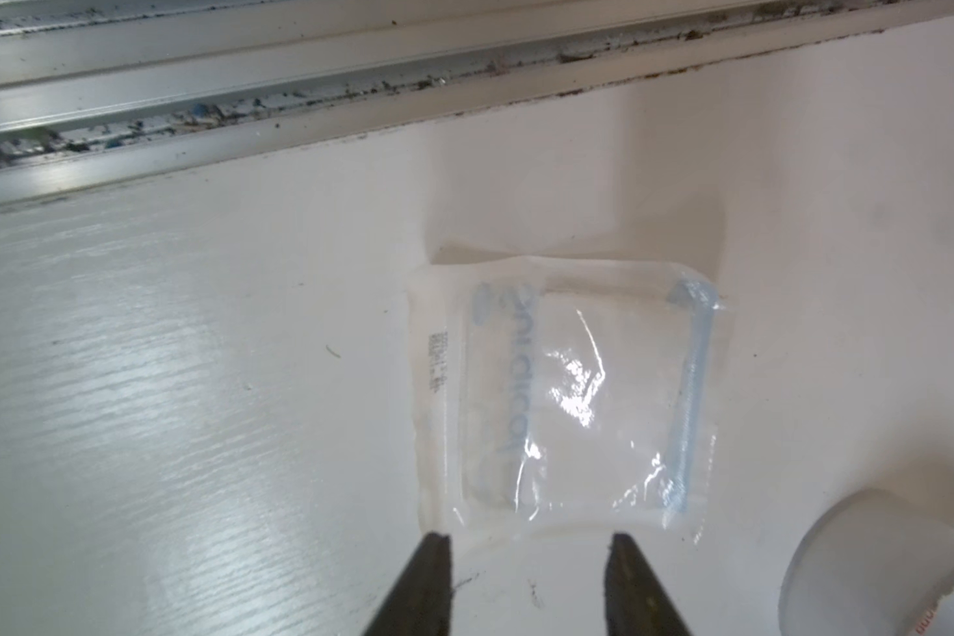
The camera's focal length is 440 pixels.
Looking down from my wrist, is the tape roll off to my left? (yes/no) No
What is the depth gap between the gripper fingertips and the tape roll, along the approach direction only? 1.7 in
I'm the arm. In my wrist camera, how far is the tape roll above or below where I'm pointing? 3.5 in down
